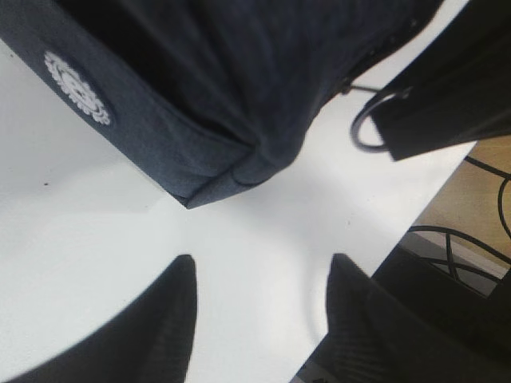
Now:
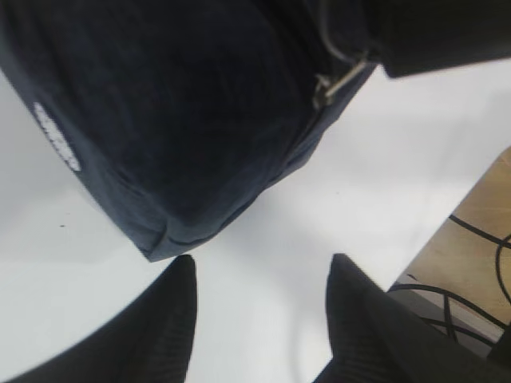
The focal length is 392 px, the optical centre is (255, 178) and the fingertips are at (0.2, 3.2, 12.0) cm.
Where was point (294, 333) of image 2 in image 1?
[308, 285]
